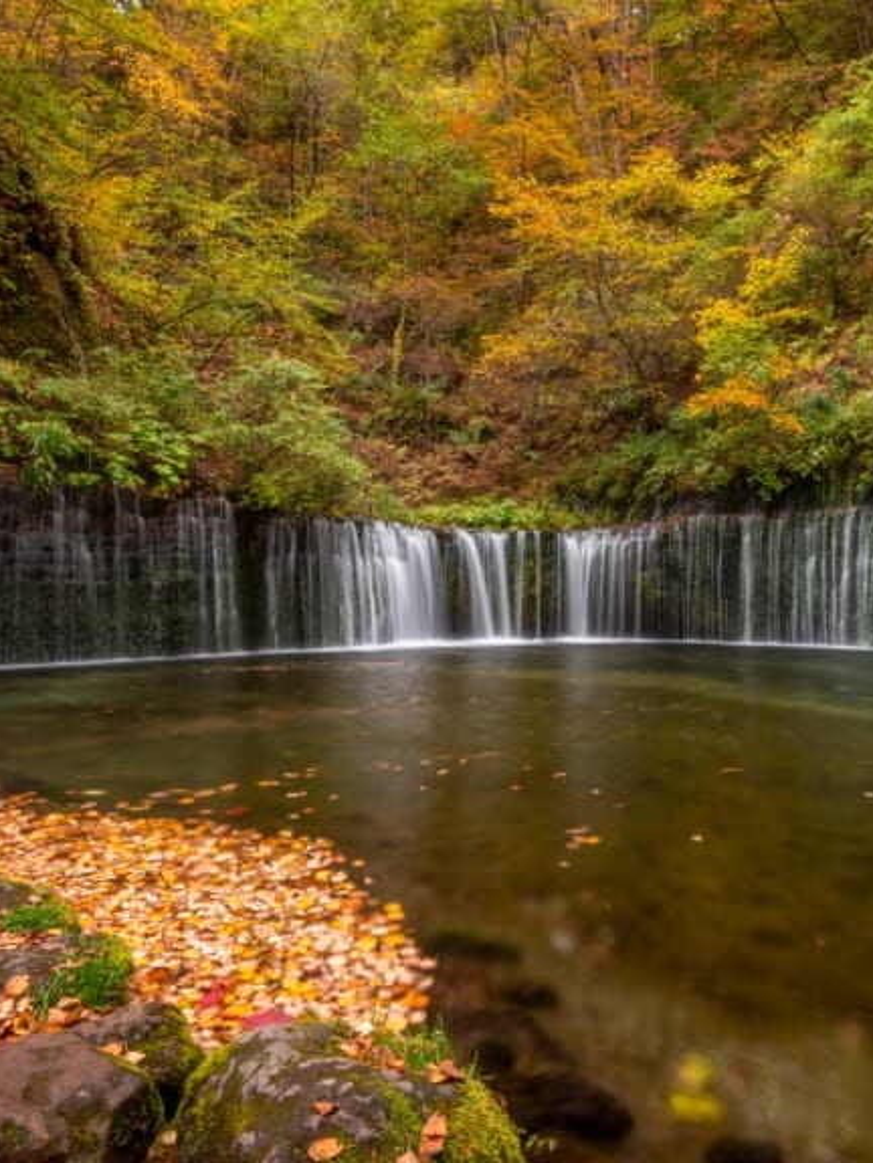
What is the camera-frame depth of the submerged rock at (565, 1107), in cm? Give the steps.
Opposite edges: (500, 1094), (631, 1113)
Actual span across the view ≈ 35.8 cm
Span in the image = √((631 − 500)² + (1113 − 1094)²) = 132 px
Focal length ≈ 770 px
Distance = focal length × actual span ÷ span in the image = 770 × 35.8 ÷ 132 = 208.8 cm
